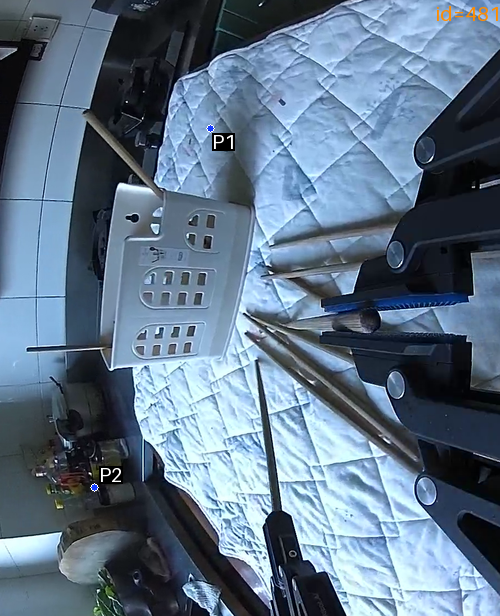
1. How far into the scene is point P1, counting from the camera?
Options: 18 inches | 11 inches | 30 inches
18 inches
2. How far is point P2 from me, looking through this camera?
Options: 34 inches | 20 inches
34 inches
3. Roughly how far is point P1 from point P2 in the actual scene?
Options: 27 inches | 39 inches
39 inches
